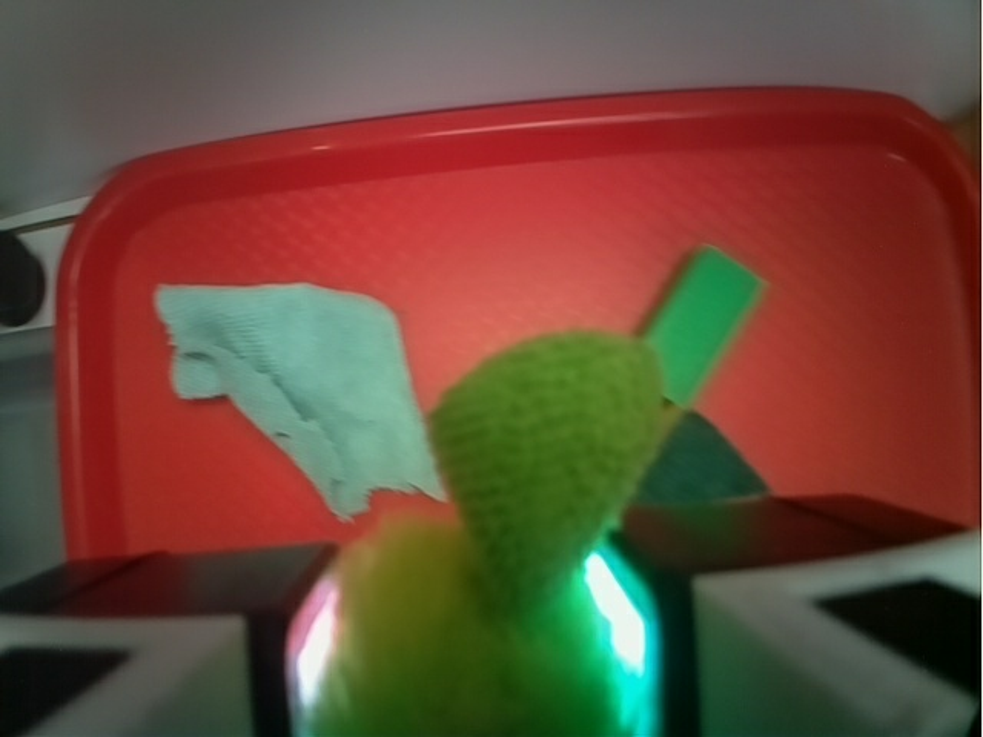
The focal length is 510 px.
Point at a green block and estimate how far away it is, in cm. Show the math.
Position in the image: (714, 295)
Endpoints: (662, 305), (727, 346)
Apparent size = sqrt((727 - 662)^2 + (346 - 305)^2) = 77 px
True size ≈ 3.0 cm
Depth = focal length * true size / apparent size = 510 * 3.0 / 77 = 19.9 cm
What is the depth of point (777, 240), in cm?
20.4
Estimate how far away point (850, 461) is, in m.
0.200
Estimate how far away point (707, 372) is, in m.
0.189
